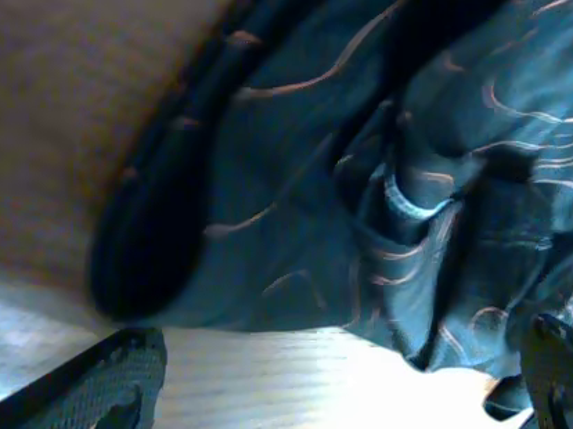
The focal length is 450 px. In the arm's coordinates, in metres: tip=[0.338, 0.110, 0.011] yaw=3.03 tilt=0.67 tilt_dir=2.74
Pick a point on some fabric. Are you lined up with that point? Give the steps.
Fabric: at (414, 179)
Where the gripper would land, going straight down: (298, 292)
Error right in the image ≈ 0.031 m
Error up in the image ≈ 0.023 m
Image right, in the arm's axes = (cos(yaw), sin(yaw)) = (cos(3.03), sin(3.03)) = (-0.994, 0.111)
Image up, in the arm's axes = (-sin(yaw), cos(yaw)) = (-0.111, -0.994)
Move = error right * image right + error up * image up = 0.031 * (-0.994, 0.111) + 0.023 * (-0.111, -0.994) = (-0.033, -0.019) m
Target = tip + move = (0.338, 0.110) + (-0.033, -0.019) = (0.305, 0.091) m
Length of the move = sqrt((-0.033)^2 + (-0.019)^2) = 0.038 m
Lined up (within 0.02 m)? 0.038 >= 0.02, so no
